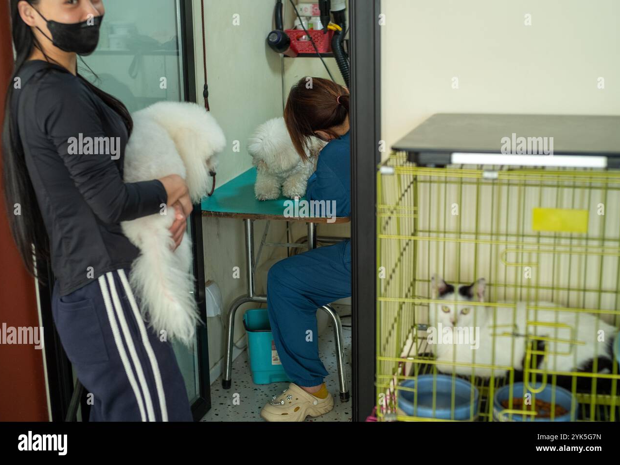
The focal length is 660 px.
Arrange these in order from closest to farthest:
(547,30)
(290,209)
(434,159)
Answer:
(434,159)
(547,30)
(290,209)

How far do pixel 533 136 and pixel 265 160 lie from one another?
141 centimetres

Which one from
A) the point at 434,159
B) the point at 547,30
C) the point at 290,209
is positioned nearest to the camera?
the point at 434,159

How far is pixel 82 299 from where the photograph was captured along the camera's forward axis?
151 cm

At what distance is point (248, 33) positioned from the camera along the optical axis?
2887mm

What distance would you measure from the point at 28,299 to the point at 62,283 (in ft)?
0.85

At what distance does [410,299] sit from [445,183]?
37 cm

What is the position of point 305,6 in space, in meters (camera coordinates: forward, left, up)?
(3.31, 0.02, 1.13)

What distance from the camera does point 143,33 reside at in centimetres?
195

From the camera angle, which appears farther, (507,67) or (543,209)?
(507,67)

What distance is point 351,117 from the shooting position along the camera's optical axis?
158 centimetres

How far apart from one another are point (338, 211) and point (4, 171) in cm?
111

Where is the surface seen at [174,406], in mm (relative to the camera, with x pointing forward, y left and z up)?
(1610, 331, -425)

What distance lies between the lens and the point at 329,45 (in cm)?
311

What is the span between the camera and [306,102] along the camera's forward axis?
2.37m

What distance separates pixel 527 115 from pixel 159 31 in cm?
115

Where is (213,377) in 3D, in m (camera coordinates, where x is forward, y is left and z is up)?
(2.68, 0.39, -0.59)

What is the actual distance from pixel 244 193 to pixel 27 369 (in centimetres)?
114

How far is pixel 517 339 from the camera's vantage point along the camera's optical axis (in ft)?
4.84

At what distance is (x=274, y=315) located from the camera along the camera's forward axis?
2.45 metres

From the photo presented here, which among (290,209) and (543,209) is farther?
(290,209)

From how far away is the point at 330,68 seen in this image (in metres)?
3.28

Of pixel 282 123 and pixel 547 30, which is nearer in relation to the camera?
pixel 547 30
